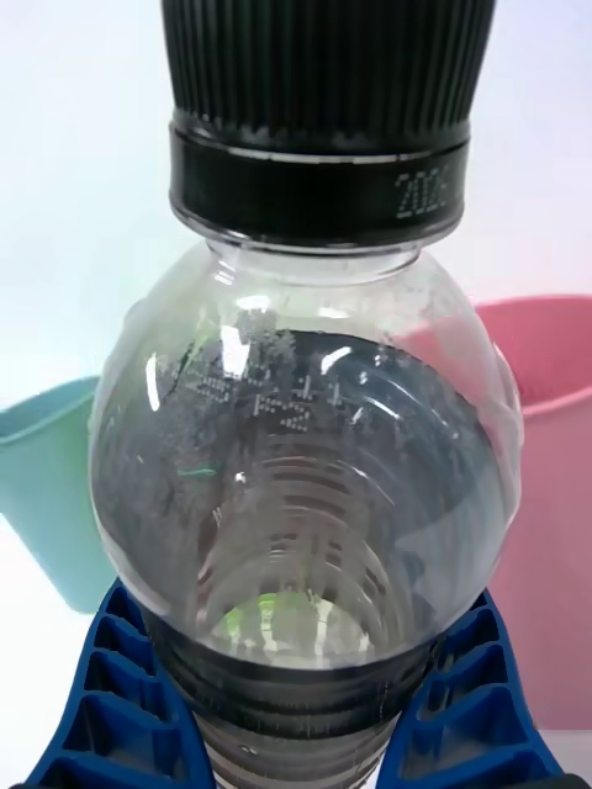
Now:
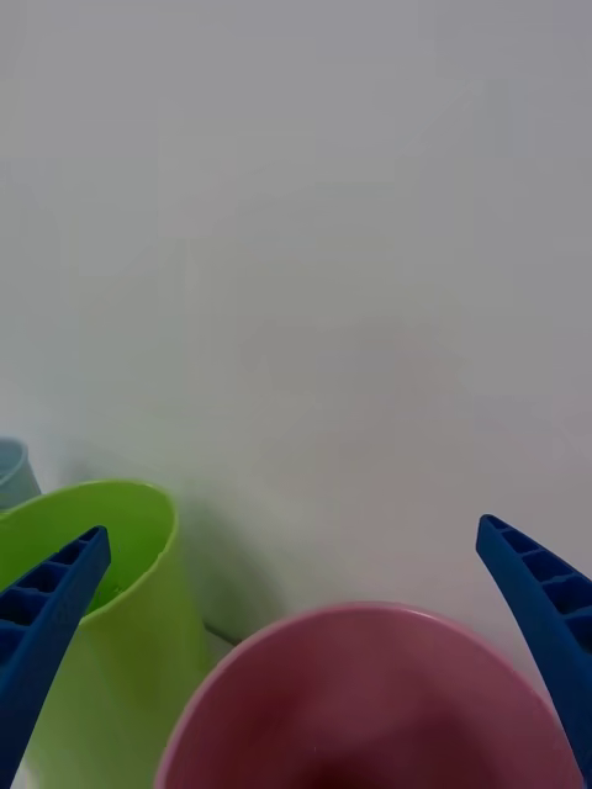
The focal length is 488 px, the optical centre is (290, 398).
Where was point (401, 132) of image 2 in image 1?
out of view
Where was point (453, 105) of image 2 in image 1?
out of view
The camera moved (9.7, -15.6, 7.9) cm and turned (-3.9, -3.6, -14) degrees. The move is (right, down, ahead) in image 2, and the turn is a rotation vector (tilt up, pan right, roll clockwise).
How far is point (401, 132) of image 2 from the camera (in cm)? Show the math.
Match in image 1: out of view, so can't triangulate
Depth by eye: about 22.3 cm
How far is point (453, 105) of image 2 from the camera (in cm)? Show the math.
Match in image 1: out of view, so can't triangulate
Depth by eye: about 20.9 cm
